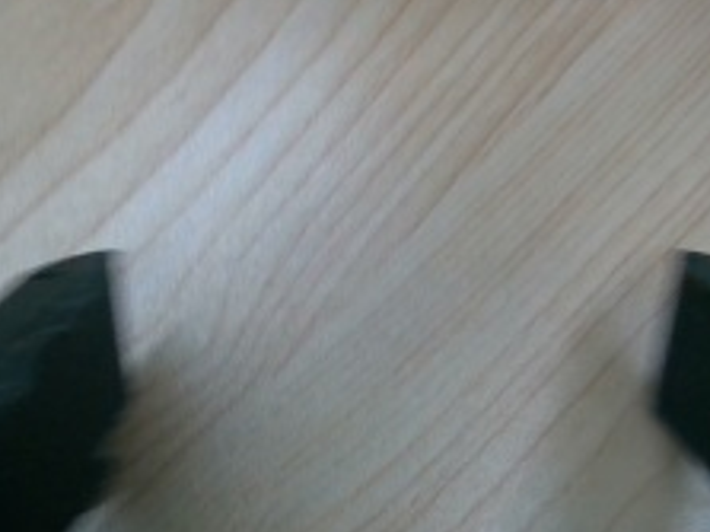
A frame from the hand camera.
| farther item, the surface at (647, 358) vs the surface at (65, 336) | surface at (647, 358) |
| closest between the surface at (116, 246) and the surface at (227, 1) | surface at (116, 246) |
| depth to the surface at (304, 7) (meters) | 0.132 |
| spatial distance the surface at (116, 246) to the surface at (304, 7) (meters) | 0.058 |
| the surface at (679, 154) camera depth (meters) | 0.119 |
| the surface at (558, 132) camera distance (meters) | 0.121 |
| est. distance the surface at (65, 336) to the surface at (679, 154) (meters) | 0.101 |
